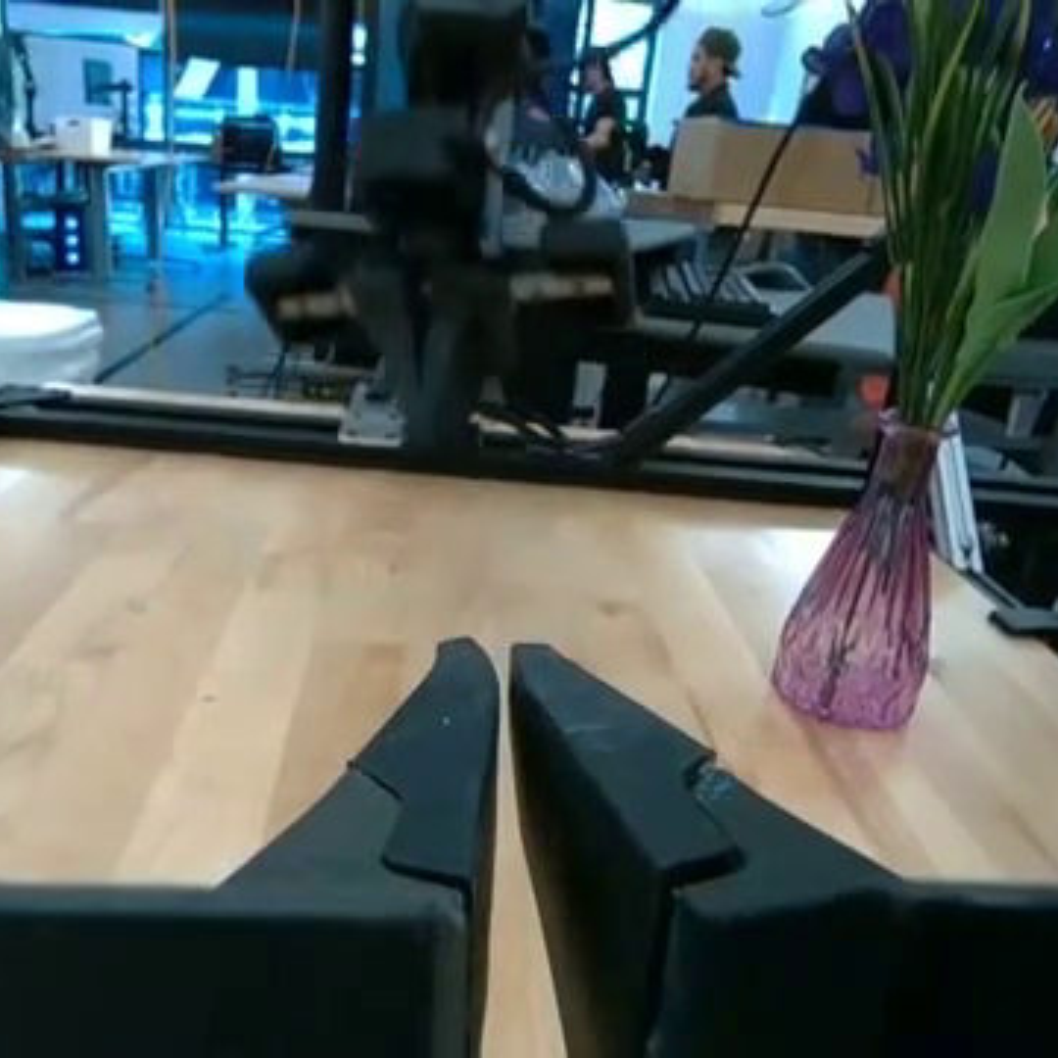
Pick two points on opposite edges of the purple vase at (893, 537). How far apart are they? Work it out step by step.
Actual size ≈ 14.4 cm
Opposite edges: (832, 720), (929, 430)
Size in pixels = √((929 − 832)² + (720 − 430)²) = 306 px
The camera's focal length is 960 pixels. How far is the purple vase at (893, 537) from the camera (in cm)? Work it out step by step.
Depth = focal length × actual size / size in pixels = 960 × 14.4 / 306 = 45.2 cm
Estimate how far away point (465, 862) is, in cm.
6.2
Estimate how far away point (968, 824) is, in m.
0.40
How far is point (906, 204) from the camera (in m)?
0.40
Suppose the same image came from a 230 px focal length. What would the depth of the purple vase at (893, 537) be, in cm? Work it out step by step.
Depth = focal length × actual size / size in pixels = 230 × 14.4 / 306 = 10.8 cm
